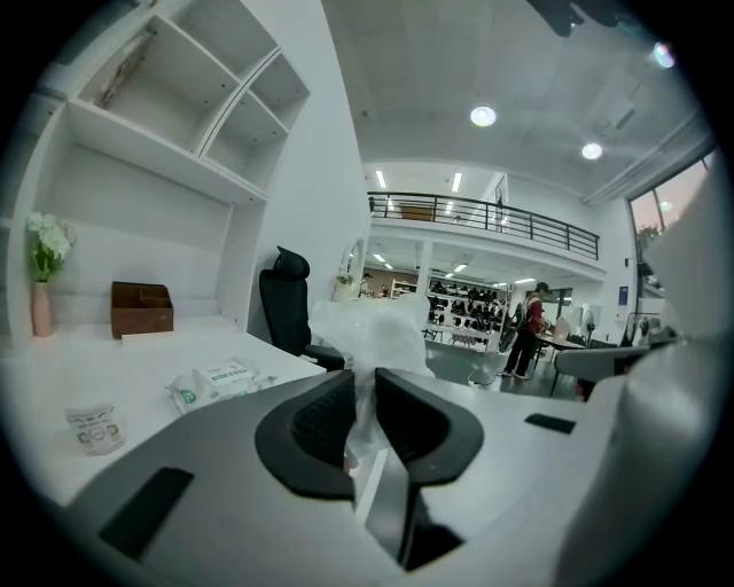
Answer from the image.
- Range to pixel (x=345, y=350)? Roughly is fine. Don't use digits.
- Four inches.
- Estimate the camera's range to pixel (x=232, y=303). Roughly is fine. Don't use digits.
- Twenty-three inches.
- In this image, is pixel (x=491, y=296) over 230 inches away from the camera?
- No.
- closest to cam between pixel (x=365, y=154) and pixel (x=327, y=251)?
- Pixel (x=327, y=251).
